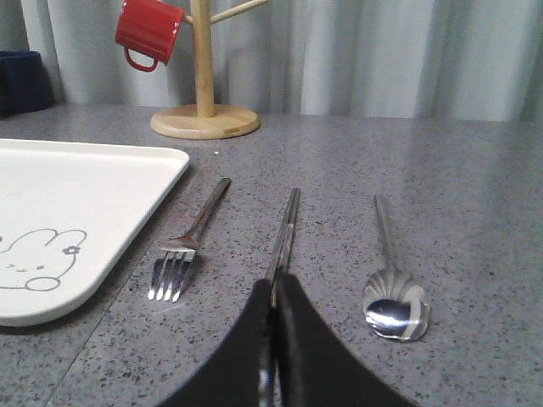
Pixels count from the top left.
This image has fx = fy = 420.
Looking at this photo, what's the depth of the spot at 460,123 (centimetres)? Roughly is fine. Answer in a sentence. Measured from the camera, the spot at 460,123 is 63 centimetres away.
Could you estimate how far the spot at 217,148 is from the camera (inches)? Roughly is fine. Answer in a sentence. The range from the camera to the spot at 217,148 is 20 inches.
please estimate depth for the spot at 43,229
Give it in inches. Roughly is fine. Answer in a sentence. Along the camera's viewing axis, the spot at 43,229 is 12 inches out.
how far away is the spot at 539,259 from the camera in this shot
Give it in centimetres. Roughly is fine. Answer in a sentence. The camera sees the spot at 539,259 at a depth of 30 centimetres.
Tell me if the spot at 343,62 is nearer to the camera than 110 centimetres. Yes.
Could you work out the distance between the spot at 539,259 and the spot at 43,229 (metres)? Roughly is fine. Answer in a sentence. The vector from the spot at 539,259 to the spot at 43,229 has a length of 0.36 metres.
